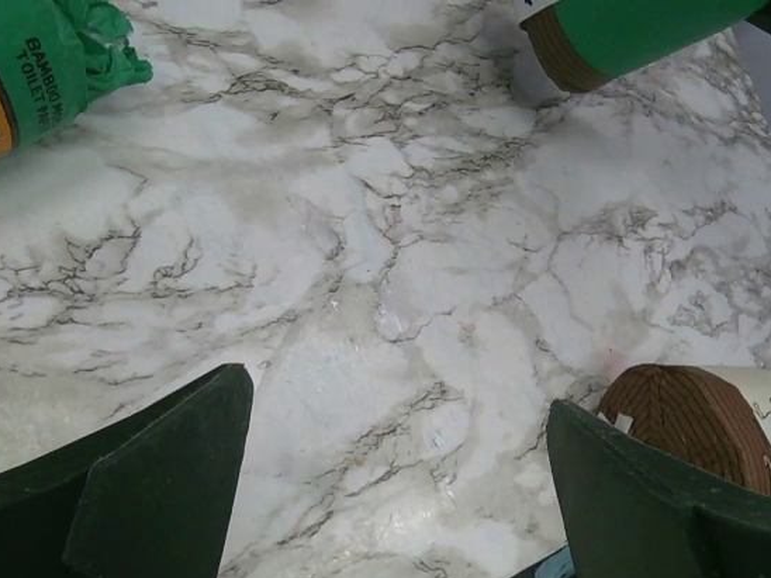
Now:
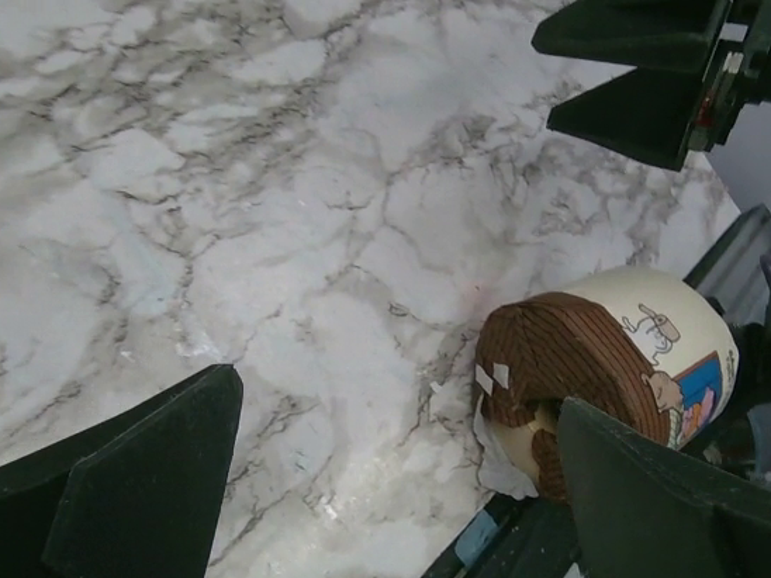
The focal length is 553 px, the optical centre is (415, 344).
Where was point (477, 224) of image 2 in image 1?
[622, 296]
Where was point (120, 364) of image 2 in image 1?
[328, 310]
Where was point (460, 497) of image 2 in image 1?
[555, 525]
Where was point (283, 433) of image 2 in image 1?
[430, 411]
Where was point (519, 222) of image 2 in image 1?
[658, 307]
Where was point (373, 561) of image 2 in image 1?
[471, 549]
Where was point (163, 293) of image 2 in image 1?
[372, 266]
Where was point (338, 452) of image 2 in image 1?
[467, 444]
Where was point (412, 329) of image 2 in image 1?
[550, 365]
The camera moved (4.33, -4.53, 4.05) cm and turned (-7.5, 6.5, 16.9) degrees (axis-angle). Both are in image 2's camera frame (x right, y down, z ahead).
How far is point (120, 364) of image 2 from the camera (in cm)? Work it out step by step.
Same point in image 1: (328, 310)
Lens distortion: small
Corrected for the turn = (328, 310) rotated by (7.5, -6.5, -16.9) degrees = (244, 273)
Parallax in x = 244 - 120 = 124 px
Pixels from centre = 244 - 415 = -171 px
Depth = (focal length × move right - pixels from centre × move ahead) / parallax = (553 × 4.33 - (-171) × 4.05) / 124 = (2394.49 - (-692.55)) / 124 = 3087.04 / 124 = 24.9 cm
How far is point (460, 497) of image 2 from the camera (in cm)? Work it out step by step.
Same point in image 1: (555, 525)
Lens distortion: small
Corrected for the turn = (555, 525) rotated by (7.5, -6.5, -16.9) degrees = (521, 409)
Parallax in y = 409 - 497 = -88 px
Pixels from centre = 409 - 344 = 65 px
Depth = (focal length × move down - pixels from centre × move ahead) / parallax = (553 × (-4.53) - 65 × 4.05) / (-88) = (-2505.09 - 263.25) / (-88) = -2768.34 / (-88) = 31.5 cm
